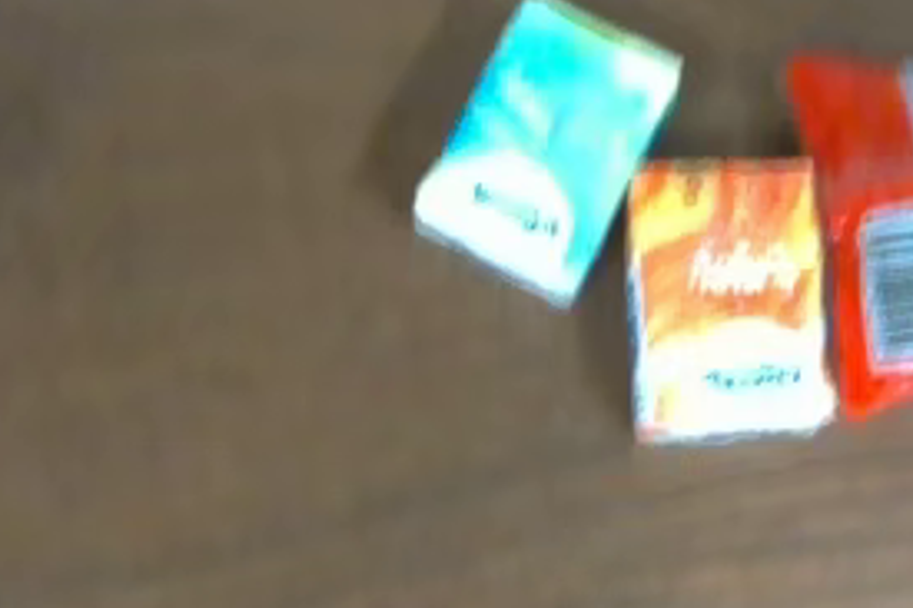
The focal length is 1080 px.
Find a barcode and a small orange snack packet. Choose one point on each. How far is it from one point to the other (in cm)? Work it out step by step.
Barcode: pixel (898, 237), depth: about 30.4 cm
Small orange snack packet: pixel (728, 323), depth: about 29.7 cm
Gap across the image: about 5.5 cm
Depth gap = 30.4 - 29.7 = 0.7 cm
Straight-line distance = sqrt(gap across the image^2 + depth gap^2) = sqrt(5.5^2 + 0.7^2) = 5.5 cm
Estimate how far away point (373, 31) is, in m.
0.35
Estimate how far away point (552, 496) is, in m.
0.31
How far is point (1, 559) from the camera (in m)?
0.29
